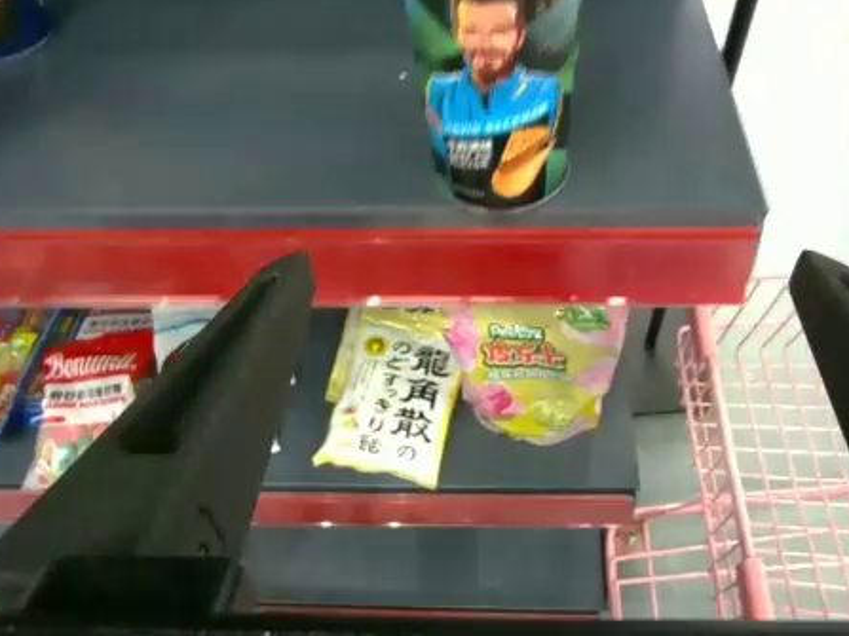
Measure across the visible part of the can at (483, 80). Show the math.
Real size ~ 5.6 cm
Edge pixels: (422, 80), (572, 80)
Apparent size = 572 - 422 = 150 px
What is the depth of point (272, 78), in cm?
35.4
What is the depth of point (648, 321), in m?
1.259
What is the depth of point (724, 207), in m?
0.276
